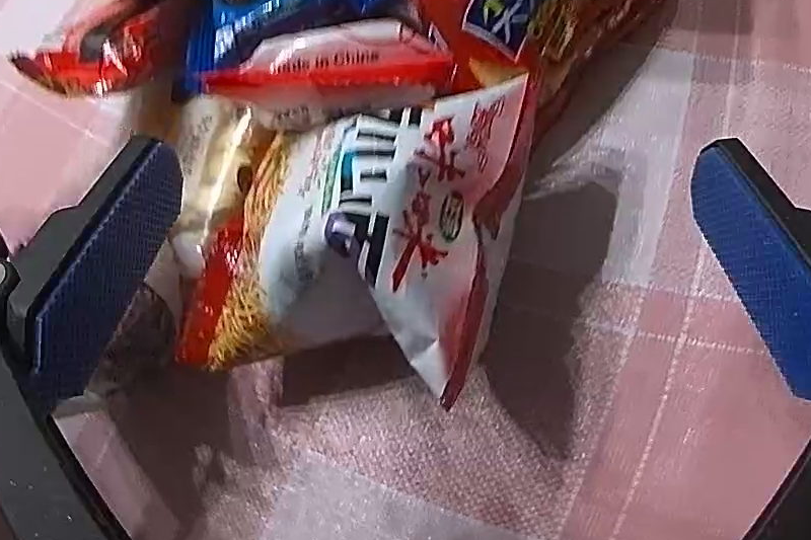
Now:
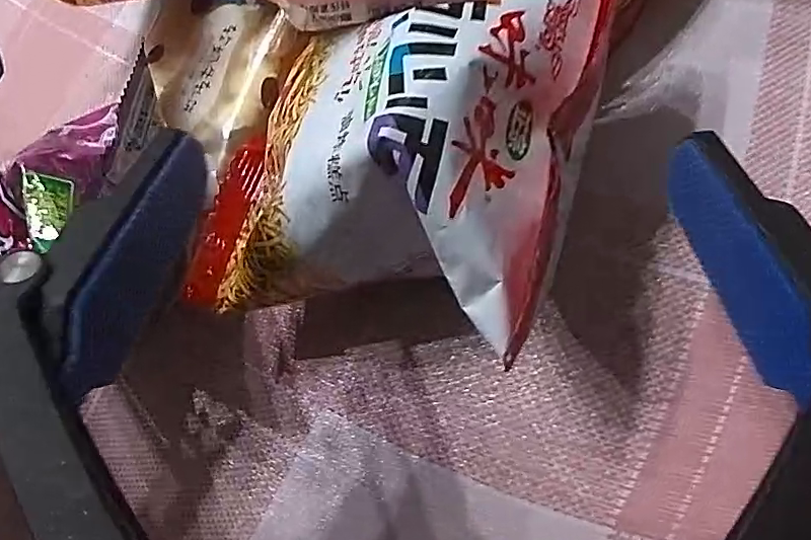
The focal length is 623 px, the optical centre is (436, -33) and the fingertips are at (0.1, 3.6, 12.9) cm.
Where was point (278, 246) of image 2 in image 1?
[257, 314]
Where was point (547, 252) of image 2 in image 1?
[478, 317]
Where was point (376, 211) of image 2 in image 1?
[335, 286]
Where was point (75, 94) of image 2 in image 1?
[68, 174]
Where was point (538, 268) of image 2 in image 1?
[470, 330]
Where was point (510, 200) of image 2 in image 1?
[444, 275]
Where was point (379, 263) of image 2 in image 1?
[340, 327]
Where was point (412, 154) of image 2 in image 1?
[360, 242]
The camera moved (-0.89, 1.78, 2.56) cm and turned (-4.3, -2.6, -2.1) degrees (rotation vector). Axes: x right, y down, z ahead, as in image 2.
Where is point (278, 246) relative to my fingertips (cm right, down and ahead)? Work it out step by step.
Same point in image 1: (257, 314)
Lens distortion: too large to triangulate
Estimated depth ≈ 12.1 cm
Right of the camera ≈ -3.4 cm
Down from the camera ≈ 6.0 cm
From the fingertips = (right, down, depth) - fingertips = (-3.4, 6.0, 12.1) - (0.1, 3.6, 12.9) = (-3.5, 2.4, -0.8) cm
Between the fingers? no
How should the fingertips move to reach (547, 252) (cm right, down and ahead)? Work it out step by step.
Same point in image 1: (478, 317)
Lens distortion: too large to triangulate
Estimated depth ≈ 11.5 cm
Right of the camera ≈ 2.2 cm
Down from the camera ≈ 5.8 cm
From the fingertips = (right, down, depth) - fingertips = (2.2, 5.8, 11.5) - (0.1, 3.6, 12.9) = (2.1, 2.2, -1.4) cm
Between the fingers? maybe
